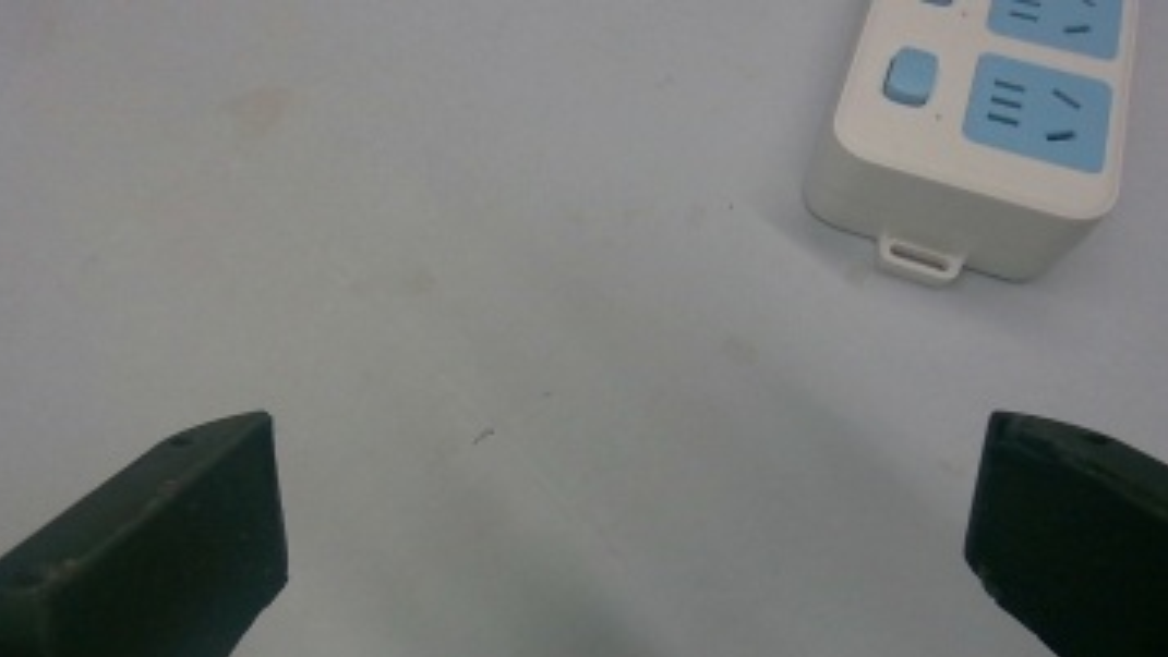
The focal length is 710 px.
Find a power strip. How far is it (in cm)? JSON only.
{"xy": [963, 171], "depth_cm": 17.5}
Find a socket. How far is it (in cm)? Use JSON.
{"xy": [1038, 106], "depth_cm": 18.3}
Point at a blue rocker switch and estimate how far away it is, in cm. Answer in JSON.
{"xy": [911, 73], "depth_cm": 18.7}
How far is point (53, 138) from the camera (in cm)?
22.1
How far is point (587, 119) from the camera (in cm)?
22.2
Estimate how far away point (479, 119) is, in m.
0.222
